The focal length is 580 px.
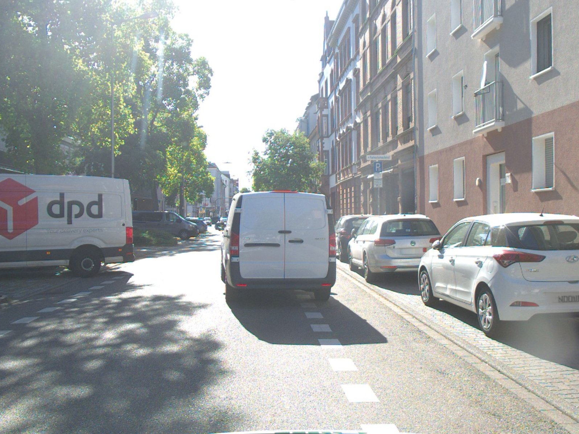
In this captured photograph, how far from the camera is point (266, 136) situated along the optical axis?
152 feet

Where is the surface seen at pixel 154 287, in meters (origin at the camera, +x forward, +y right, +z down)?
(12.47, -2.88, 1.43)

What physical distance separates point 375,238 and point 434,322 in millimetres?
4694

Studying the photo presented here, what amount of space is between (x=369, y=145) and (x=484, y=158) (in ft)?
60.4

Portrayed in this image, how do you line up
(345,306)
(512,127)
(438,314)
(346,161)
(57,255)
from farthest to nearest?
(346,161) > (512,127) > (57,255) > (345,306) > (438,314)

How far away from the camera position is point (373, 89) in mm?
35568

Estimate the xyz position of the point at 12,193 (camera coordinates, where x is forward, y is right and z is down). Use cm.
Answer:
(1445, -685, -55)

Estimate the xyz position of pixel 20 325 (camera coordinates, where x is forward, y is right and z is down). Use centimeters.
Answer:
(852, -392, 150)

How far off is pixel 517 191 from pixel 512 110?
2.17 metres

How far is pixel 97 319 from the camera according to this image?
8.73 meters

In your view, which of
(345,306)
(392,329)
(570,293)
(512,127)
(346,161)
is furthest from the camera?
(346,161)

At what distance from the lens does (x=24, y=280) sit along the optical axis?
47.1 feet

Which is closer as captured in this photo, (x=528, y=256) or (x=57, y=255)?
(x=528, y=256)

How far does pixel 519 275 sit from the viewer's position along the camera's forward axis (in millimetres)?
6994

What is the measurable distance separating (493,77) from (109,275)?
12.6 metres

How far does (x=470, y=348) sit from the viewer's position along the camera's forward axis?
685cm

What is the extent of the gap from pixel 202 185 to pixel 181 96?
16.0 m

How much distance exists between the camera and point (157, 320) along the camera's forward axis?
8473mm

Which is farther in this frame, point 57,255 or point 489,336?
point 57,255

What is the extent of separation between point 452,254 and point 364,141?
97.1ft

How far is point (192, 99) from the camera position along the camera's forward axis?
4765 cm

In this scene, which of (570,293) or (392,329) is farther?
(392,329)

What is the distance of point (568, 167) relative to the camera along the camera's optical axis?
13.4 m
